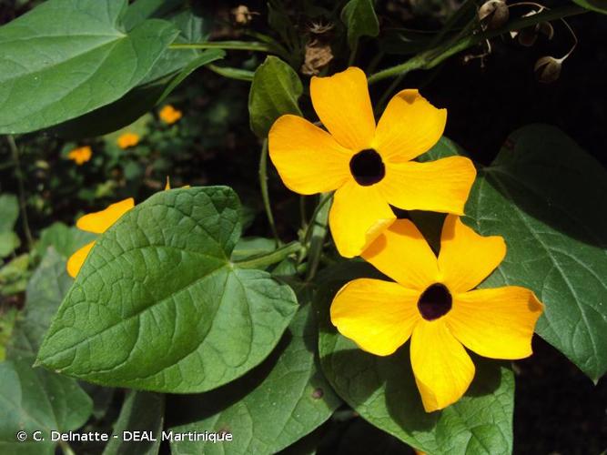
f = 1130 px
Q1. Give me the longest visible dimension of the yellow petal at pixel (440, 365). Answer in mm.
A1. 17 mm

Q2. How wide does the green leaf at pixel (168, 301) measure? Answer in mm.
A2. 39 mm

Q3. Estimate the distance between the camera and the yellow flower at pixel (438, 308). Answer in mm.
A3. 226 mm

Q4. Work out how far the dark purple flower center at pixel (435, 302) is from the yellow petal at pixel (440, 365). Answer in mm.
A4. 13 mm

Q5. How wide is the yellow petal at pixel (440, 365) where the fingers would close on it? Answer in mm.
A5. 11 mm

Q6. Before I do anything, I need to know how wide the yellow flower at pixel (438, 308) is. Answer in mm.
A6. 38 mm

